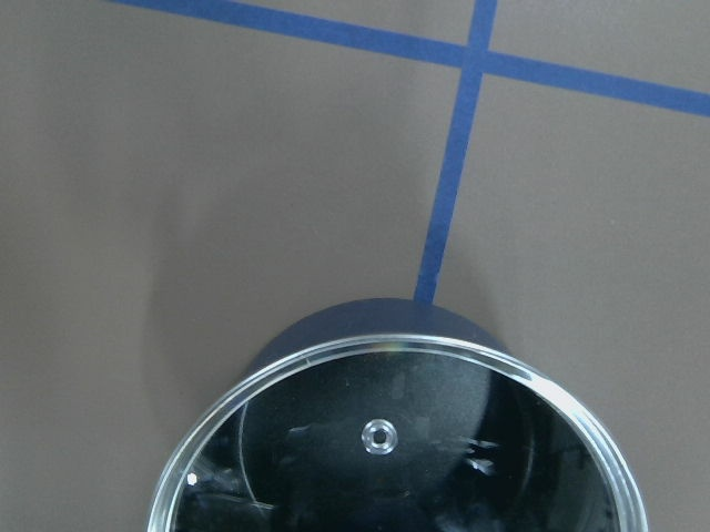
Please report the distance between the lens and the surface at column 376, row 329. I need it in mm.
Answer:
180 mm
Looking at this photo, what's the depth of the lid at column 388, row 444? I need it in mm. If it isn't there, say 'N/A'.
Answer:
249 mm
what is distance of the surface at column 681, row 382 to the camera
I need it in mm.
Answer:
260 mm
